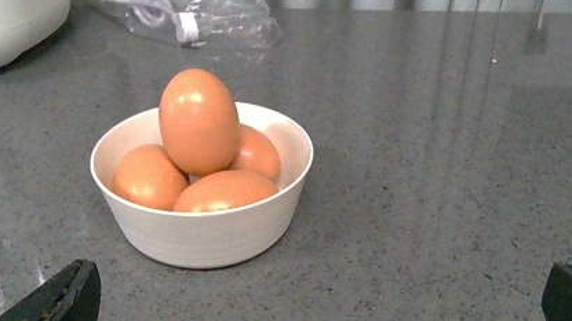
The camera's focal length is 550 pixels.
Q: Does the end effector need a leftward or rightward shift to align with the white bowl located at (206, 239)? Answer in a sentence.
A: With respect to the fingers, the white bowl located at (206, 239) is located on the left.
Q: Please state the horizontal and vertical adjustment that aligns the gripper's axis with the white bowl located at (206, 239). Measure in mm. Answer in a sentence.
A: To line the gripper up with the white bowl located at (206, 239) in its own frame, it should move 38 mm left and 96 mm down.
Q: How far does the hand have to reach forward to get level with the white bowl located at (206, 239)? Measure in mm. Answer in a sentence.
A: Projected onto the approach axis, the distance from the fingertips to the white bowl located at (206, 239) comes to 132 mm.
